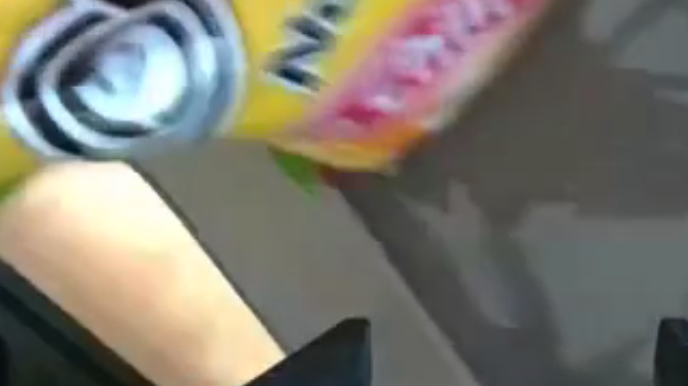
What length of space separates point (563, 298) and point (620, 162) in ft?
0.13

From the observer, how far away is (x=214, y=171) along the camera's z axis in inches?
7.36

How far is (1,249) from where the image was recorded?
207mm

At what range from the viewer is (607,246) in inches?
6.76

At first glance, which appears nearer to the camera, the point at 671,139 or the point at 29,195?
the point at 671,139

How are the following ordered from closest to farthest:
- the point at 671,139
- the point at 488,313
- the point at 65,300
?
the point at 671,139 < the point at 488,313 < the point at 65,300

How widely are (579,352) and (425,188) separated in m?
0.06

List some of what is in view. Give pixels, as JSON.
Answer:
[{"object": "packet", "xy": [227, 1]}]

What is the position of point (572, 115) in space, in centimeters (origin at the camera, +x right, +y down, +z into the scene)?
(5.6, -1.9, 16.5)

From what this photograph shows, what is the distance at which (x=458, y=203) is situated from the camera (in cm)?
17.7

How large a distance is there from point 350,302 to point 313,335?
0.01 m

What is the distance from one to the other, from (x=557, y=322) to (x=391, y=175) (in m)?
0.06

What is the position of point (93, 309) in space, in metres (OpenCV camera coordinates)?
(-0.069, 0.033, 0.207)

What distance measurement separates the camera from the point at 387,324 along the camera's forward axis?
0.624 feet

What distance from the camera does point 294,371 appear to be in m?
0.09

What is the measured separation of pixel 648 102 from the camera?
0.16 m

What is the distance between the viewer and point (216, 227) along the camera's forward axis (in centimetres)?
19.1

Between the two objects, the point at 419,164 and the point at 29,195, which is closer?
the point at 419,164
